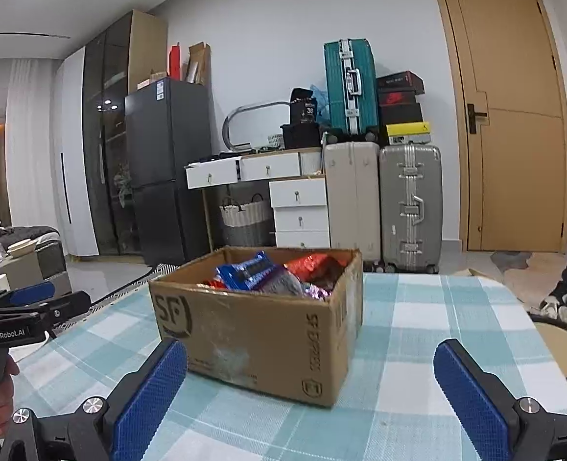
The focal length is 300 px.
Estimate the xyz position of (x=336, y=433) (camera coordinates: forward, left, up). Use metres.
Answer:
(0.193, -0.039, -0.158)

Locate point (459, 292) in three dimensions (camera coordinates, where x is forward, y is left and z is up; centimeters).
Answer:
(40.6, -27.6, -9.3)

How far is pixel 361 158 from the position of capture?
5.294 feet

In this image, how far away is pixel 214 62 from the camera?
92.31 inches

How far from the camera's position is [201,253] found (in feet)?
7.730

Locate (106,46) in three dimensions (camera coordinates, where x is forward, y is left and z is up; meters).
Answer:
(2.195, 1.798, 1.871)

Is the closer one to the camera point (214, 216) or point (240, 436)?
point (240, 436)

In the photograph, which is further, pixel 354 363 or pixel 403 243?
pixel 403 243

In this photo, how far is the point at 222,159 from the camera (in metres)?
1.967

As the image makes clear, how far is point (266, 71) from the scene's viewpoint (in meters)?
2.204

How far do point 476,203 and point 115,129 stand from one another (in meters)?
3.078

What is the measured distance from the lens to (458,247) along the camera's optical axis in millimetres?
1952

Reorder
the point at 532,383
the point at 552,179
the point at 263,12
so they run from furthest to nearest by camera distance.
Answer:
the point at 263,12 → the point at 552,179 → the point at 532,383

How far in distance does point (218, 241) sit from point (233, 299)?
2.164 metres

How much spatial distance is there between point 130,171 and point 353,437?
2582mm

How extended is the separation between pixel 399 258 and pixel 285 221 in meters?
0.738

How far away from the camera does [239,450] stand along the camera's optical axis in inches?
7.28

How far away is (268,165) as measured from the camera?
1.840 meters

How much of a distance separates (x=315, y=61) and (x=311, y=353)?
7.615ft

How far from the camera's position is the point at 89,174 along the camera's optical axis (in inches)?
101.78

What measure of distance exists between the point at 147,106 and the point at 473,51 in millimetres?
2506

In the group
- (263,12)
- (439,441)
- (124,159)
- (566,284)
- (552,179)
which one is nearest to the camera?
(439,441)

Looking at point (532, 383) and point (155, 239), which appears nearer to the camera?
point (532, 383)
